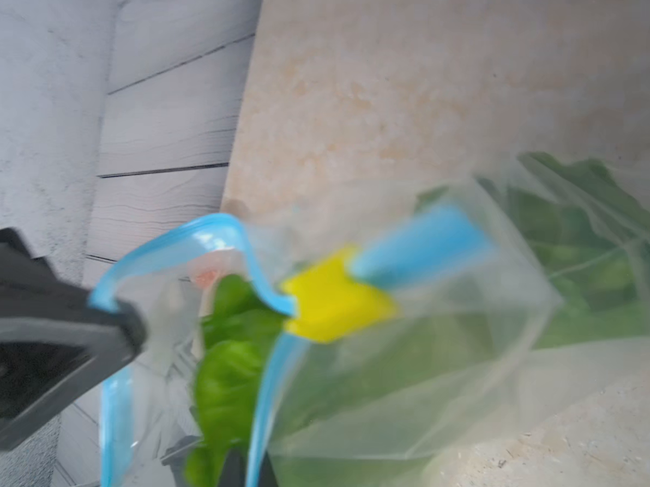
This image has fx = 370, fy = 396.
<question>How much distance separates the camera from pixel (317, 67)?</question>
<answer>About 52.2 cm from the camera.</answer>
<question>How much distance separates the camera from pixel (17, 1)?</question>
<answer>About 41.0 cm from the camera.</answer>
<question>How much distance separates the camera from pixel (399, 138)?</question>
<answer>About 43.2 cm from the camera.</answer>
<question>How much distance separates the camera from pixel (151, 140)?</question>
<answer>About 57.0 cm from the camera.</answer>
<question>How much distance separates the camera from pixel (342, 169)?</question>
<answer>About 48.1 cm from the camera.</answer>
